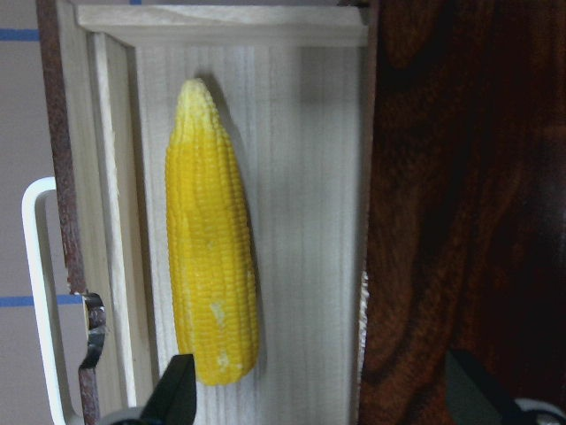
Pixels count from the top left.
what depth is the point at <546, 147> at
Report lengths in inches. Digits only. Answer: 7.8
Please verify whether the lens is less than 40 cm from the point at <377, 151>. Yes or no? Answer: Yes.
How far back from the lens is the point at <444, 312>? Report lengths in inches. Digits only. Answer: 8.2
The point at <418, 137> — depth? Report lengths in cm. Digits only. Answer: 18.9
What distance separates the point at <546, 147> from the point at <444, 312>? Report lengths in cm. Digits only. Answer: 9.5
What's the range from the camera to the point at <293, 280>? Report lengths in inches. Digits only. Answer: 11.0
